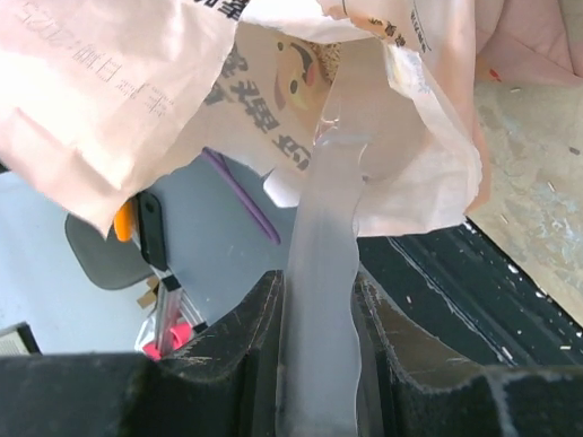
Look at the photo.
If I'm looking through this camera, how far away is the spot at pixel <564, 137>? 24.5 centimeters
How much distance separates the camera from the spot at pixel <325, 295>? 12.5 centimeters
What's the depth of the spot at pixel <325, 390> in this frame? 11.0 centimeters
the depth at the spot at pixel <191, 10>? 14.5 centimeters
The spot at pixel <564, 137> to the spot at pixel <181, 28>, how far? 21.8 centimeters
